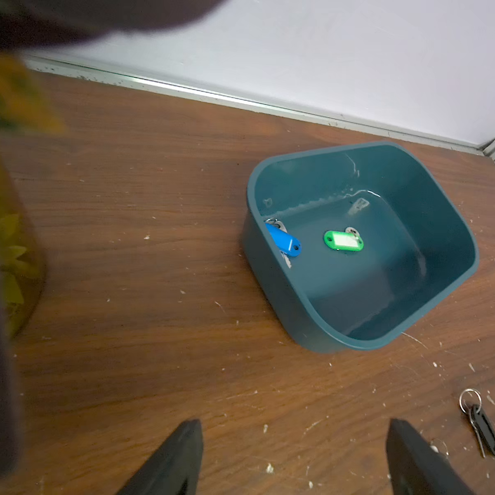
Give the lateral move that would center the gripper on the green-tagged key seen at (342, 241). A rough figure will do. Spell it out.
six centimetres right

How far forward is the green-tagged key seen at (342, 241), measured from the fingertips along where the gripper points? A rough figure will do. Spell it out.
twenty-three centimetres

